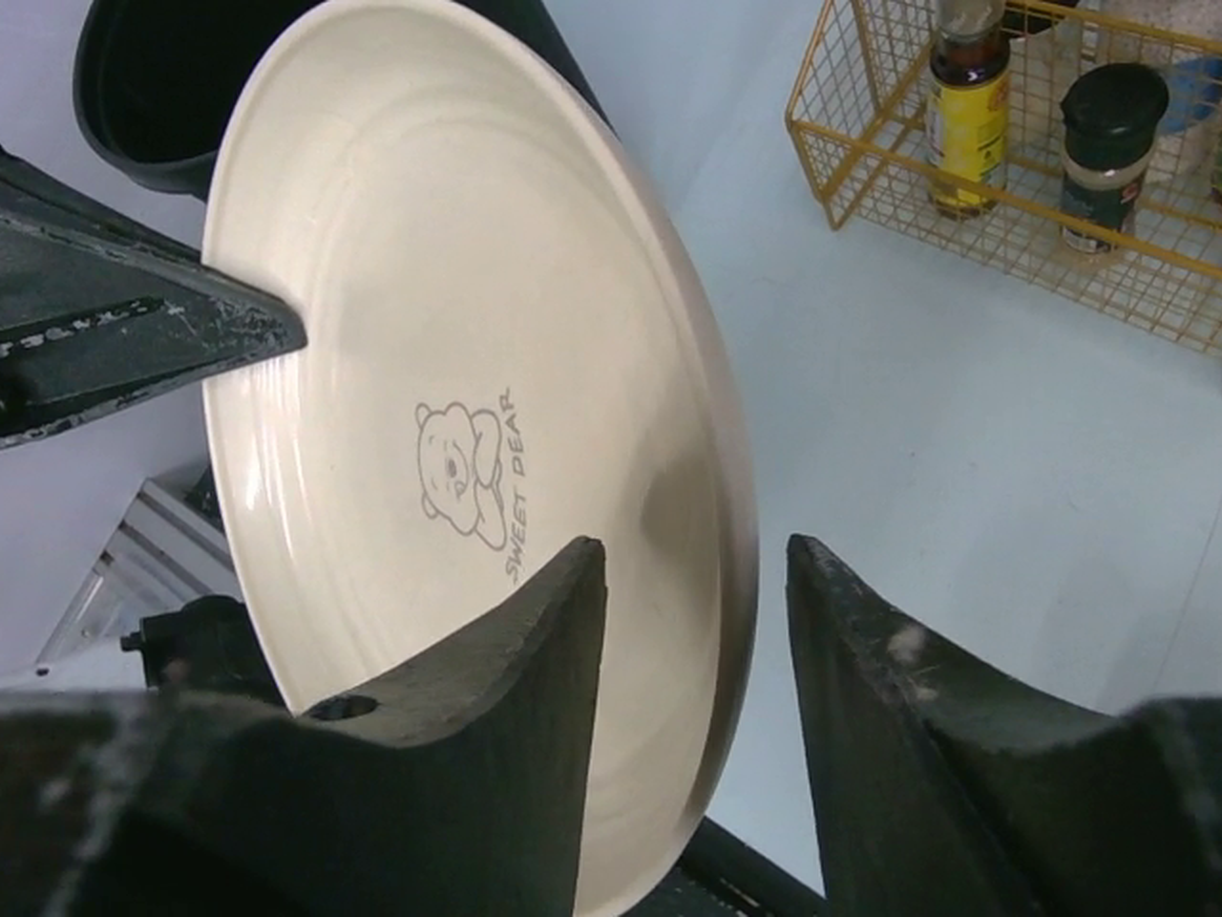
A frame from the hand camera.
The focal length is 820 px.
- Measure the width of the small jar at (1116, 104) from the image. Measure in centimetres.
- 4.0 centimetres
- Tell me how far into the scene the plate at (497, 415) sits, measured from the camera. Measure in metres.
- 0.185 metres
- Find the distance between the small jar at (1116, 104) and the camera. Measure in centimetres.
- 34.7 centimetres
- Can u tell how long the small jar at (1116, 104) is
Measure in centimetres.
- 7.1 centimetres
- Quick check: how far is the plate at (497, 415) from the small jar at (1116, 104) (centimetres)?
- 31.0 centimetres
